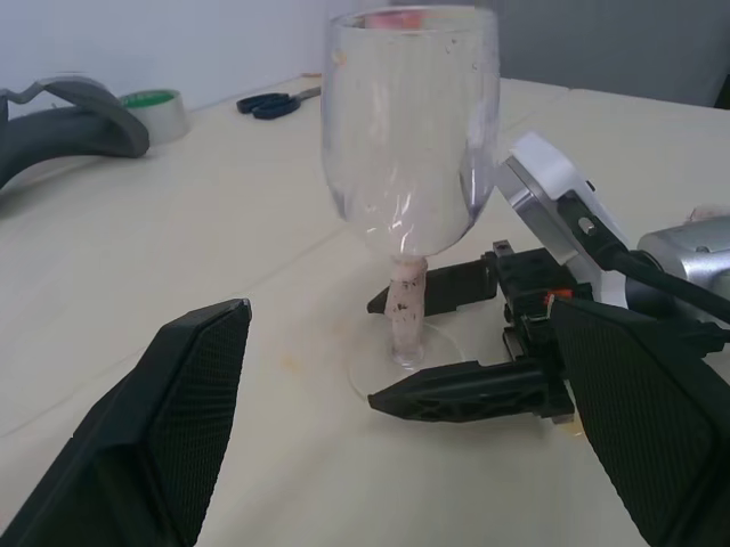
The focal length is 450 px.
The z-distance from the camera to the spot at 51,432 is 22.7 centimeters.
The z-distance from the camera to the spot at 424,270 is 20.3 centimeters.
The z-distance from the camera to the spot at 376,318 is 27.8 centimeters.
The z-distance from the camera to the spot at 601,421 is 8.2 centimeters.
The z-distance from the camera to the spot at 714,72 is 81.7 centimeters.
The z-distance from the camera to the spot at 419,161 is 15.7 centimeters.
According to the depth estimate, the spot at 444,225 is 16.7 centimeters from the camera.
